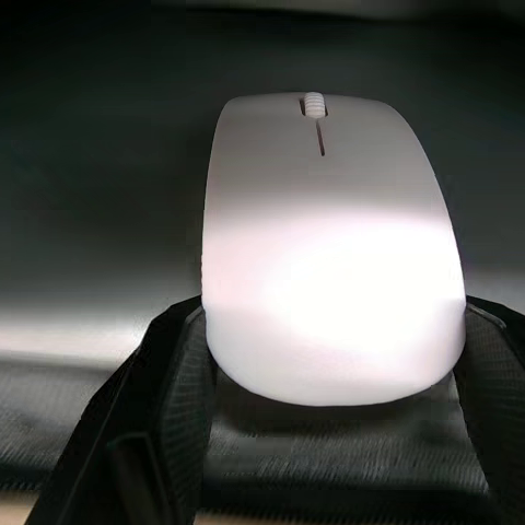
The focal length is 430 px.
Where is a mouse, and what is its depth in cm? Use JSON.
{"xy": [333, 295], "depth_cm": 8.4}
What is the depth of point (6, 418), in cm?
9.2
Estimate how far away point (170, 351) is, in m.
0.074
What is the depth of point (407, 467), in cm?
8.8
